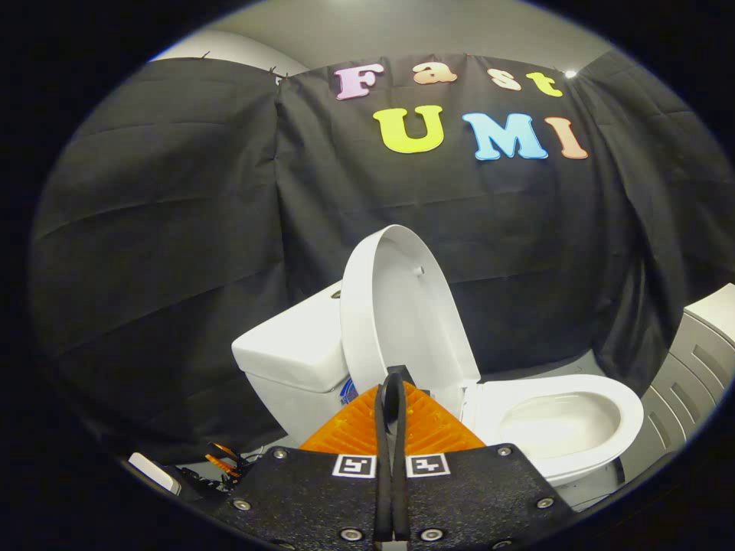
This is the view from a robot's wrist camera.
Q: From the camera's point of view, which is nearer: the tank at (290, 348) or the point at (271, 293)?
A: tank at (290, 348)
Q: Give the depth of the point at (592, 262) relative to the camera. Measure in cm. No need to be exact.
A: 77
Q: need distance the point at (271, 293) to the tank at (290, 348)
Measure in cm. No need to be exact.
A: 75
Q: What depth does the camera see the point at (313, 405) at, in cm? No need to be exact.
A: 20
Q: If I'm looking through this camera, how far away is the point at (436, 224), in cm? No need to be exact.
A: 87
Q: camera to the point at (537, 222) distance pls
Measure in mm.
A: 792
